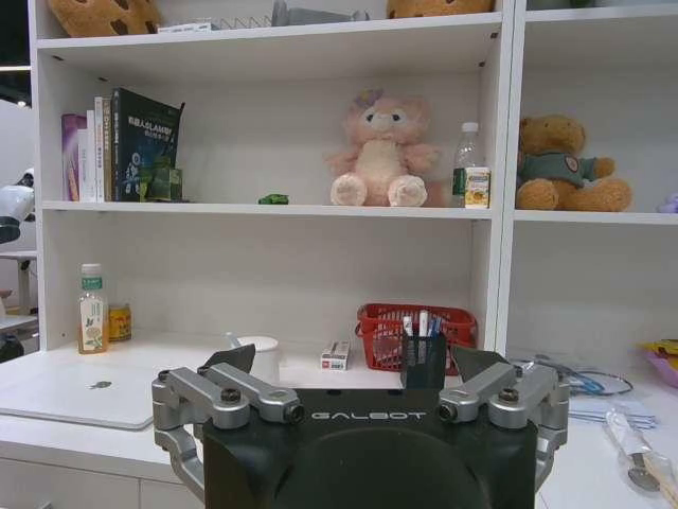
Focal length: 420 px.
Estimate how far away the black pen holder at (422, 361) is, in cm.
78.1
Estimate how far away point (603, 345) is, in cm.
95.8
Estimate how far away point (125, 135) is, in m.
0.950
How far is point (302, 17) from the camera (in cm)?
83.9
